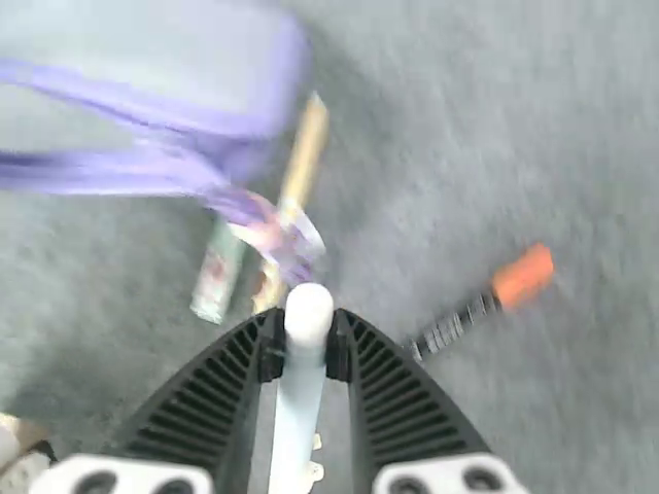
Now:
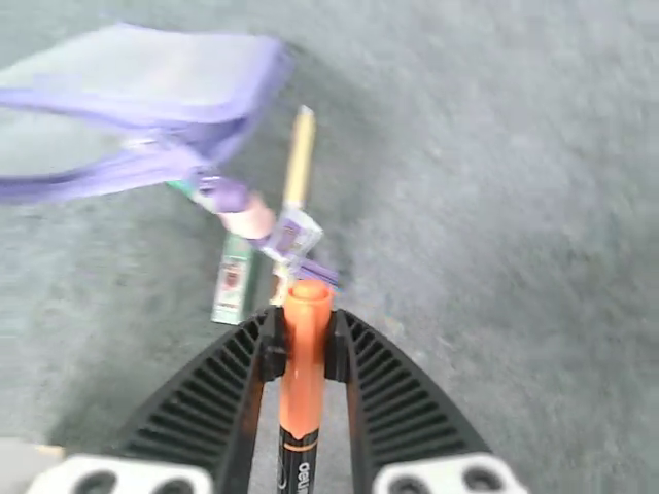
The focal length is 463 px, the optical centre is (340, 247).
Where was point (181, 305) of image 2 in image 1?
[161, 287]
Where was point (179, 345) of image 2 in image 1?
[156, 331]
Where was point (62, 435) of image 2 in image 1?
[19, 406]
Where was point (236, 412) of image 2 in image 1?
on the gripper
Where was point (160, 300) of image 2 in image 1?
[138, 279]
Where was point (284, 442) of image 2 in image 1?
moved
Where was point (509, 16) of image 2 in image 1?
[538, 29]
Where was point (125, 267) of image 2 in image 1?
[103, 239]
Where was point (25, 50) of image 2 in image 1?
out of view
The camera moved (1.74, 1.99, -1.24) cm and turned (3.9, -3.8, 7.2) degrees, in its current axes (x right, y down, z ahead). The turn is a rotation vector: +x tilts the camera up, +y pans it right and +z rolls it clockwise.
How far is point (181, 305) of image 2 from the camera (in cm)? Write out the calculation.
Same point in image 1: (161, 287)
Lens distortion: small
Without the rotation = (161, 287) rotated by (-3.9, 3.8, -7.2) degrees = (202, 338)
Parallax in y = 338 - 305 = 33 px
Pixels from centre = 338 - 247 = 91 px
Depth = (focal length * move down - pixels from centre * move ahead) / parallax = (463 * 1.99 - 91 * (-1.24)) / 33 = (921.37 - (-112.84)) / 33 = 1034.21 / 33 = 31.3 cm
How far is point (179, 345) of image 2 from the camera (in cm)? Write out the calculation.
Same point in image 1: (156, 331)
Lens distortion: small
Without the rotation = (156, 331) rotated by (-3.9, 3.8, -7.2) degrees = (202, 382)
Parallax in y = 382 - 345 = 37 px
Pixels from centre = 382 - 247 = 135 px
Depth = (focal length * move down - pixels from centre * move ahead) / parallax = (463 * 1.99 - 135 * (-1.24)) / 37 = (921.37 - (-167.4)) / 37 = 1088.77 / 37 = 29.4 cm
